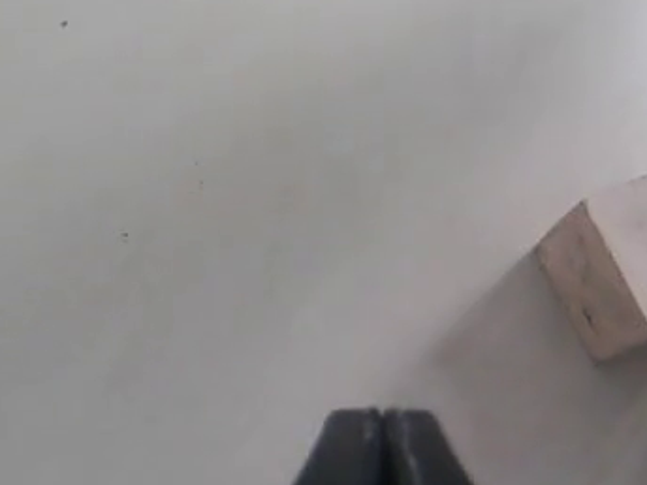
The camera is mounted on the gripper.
How far does the spot at column 232, row 94 lie from the point of view of this shot (centimeters)? Leave out the unit.
28.3

how far apart the spot at column 587, row 264 and the spot at column 142, row 155
Answer in centimeters. Leave out the unit.
13.0

please estimate depth for the spot at column 40, row 391
Answer in centimeters. Leave out the unit.
24.6

